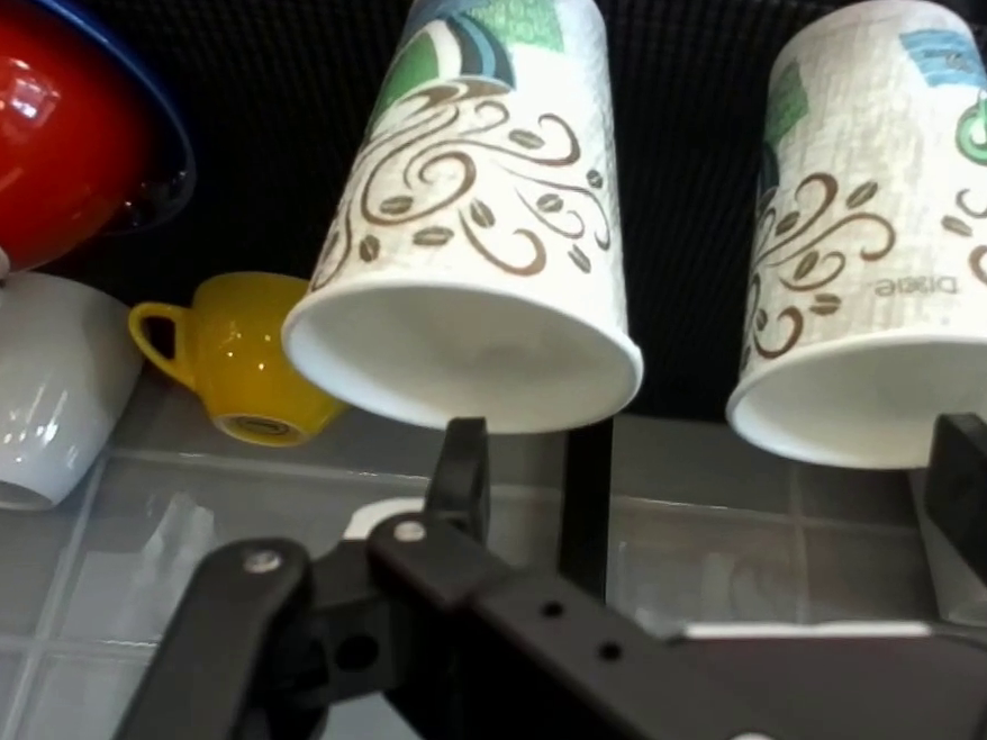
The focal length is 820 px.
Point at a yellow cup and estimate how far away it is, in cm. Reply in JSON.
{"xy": [265, 405], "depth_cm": 37.3}
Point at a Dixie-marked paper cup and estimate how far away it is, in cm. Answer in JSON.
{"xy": [460, 313], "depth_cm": 18.2}
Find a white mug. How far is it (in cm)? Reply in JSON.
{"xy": [20, 403], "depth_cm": 37.8}
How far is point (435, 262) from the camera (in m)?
0.17
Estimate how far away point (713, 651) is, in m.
0.09
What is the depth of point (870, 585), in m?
0.47
